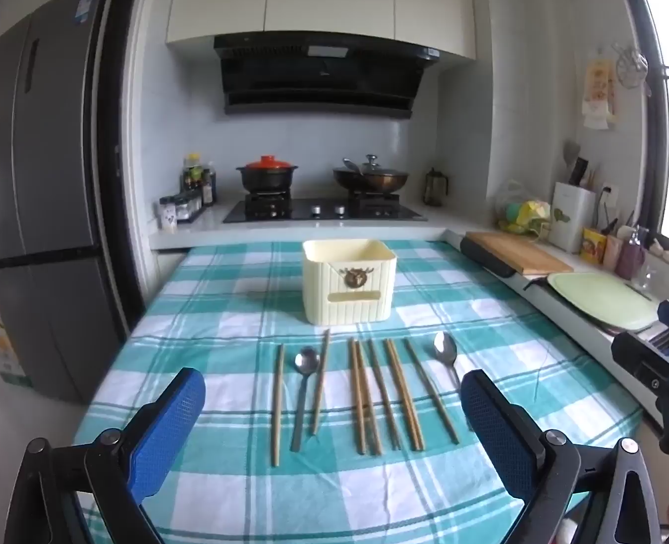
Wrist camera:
which farther the red-lidded pot at x=266, y=174 or the cream utensil holder box at x=348, y=281:
the red-lidded pot
depth excess of the point at x=439, y=243 over the teal checked tablecloth at x=215, y=303:
44 centimeters
proximity winner the wok at x=370, y=176 vs the point at x=538, y=284:
the point at x=538, y=284
the point at x=173, y=192 distance from lens:
112 centimeters
